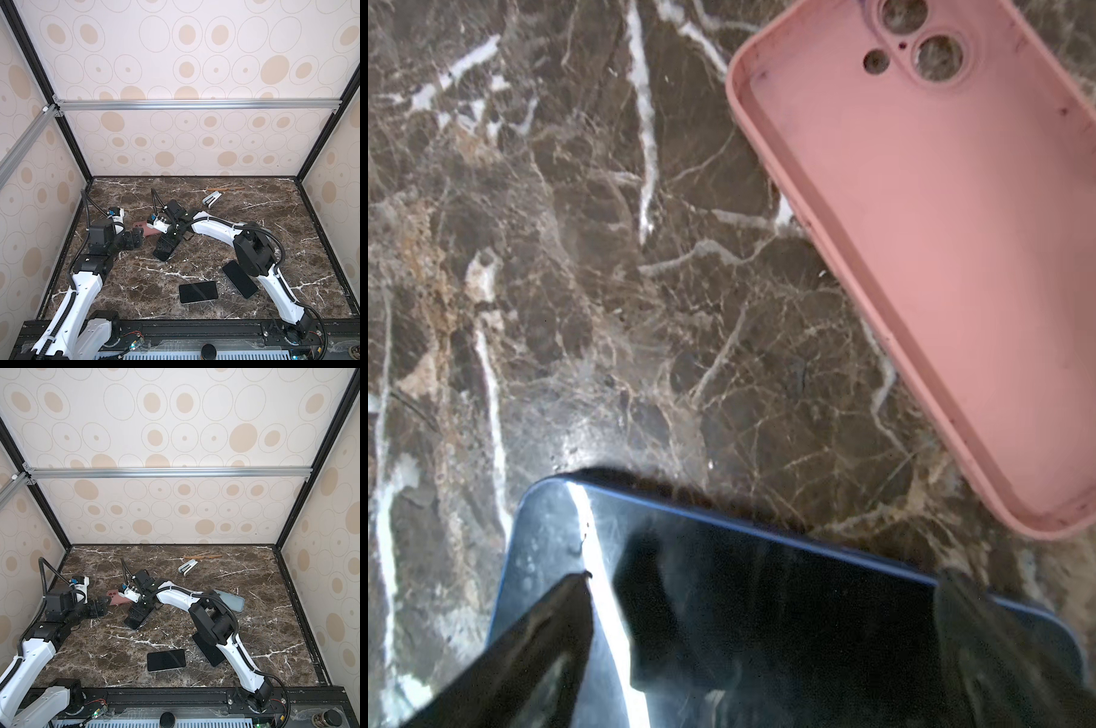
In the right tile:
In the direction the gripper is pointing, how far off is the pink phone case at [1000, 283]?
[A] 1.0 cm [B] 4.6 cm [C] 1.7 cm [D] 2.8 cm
[B]

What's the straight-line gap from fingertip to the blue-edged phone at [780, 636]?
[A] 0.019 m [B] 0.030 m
[A]

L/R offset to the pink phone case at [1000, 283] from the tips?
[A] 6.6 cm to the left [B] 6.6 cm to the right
[B]

